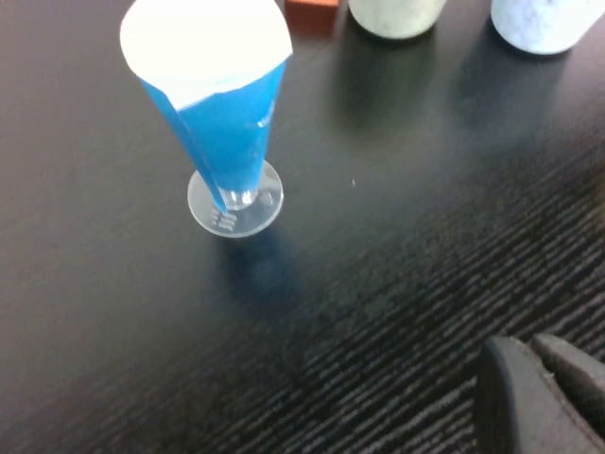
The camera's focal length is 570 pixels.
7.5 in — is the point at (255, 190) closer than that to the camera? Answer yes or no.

No.

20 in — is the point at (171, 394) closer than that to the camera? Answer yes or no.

Yes.

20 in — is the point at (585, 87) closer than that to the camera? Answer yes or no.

Yes.

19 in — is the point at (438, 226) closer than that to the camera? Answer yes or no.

Yes.

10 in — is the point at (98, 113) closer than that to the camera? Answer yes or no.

No.

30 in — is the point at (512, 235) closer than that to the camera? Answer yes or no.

Yes.

